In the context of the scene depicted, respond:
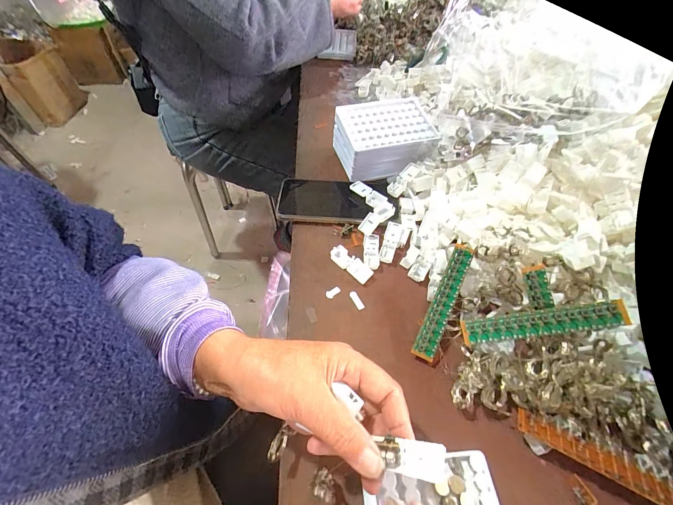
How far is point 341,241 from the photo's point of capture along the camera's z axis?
1.319 feet

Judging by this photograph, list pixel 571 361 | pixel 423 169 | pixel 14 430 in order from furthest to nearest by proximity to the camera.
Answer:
pixel 423 169
pixel 571 361
pixel 14 430

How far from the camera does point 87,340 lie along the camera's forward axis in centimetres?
18.8

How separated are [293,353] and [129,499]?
148 mm

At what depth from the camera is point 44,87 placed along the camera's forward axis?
5.931ft

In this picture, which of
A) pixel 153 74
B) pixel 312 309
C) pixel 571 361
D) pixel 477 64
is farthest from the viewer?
pixel 153 74

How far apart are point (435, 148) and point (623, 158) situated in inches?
8.35

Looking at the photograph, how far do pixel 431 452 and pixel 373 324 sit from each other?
153 mm

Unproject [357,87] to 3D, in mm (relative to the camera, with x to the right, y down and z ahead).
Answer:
(43, -334, 628)

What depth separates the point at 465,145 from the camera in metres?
0.443

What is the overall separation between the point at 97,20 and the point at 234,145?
2.229 m

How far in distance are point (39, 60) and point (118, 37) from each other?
452 mm

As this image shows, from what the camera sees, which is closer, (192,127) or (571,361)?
(571,361)

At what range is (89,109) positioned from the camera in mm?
2108

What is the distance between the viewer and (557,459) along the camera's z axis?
27.1 cm

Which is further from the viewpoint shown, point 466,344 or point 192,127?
point 192,127

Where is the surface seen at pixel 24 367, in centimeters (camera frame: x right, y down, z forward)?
(-16.7, 6.1, 16.5)

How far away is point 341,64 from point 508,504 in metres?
0.822

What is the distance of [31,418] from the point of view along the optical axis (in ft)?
0.538

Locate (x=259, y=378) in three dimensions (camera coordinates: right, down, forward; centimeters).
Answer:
(-5.3, 8.6, 21.3)

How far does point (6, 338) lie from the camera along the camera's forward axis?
16.1 cm

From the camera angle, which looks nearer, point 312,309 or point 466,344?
point 466,344

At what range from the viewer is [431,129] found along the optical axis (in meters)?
0.449
